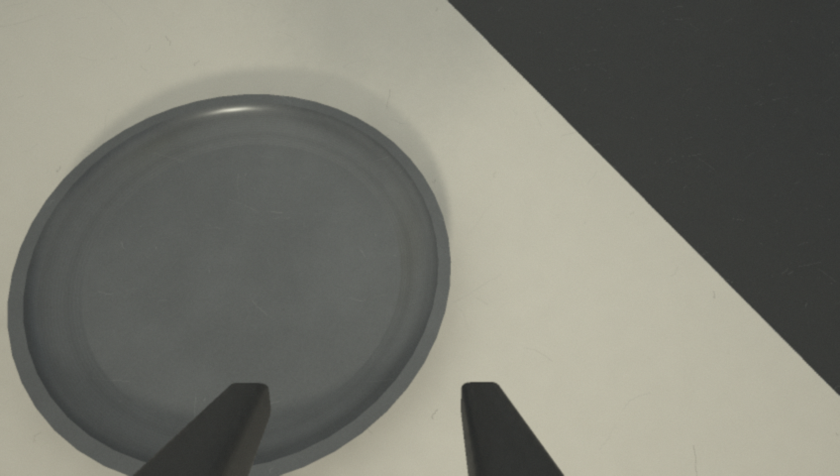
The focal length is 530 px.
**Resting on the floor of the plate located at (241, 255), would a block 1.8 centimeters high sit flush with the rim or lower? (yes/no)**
no

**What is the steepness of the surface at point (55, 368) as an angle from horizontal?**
40°

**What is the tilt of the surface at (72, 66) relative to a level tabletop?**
0°

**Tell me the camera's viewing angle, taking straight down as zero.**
28°

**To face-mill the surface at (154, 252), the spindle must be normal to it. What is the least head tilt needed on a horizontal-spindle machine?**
90°

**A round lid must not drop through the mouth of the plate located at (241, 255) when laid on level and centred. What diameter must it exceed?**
14.2 centimeters

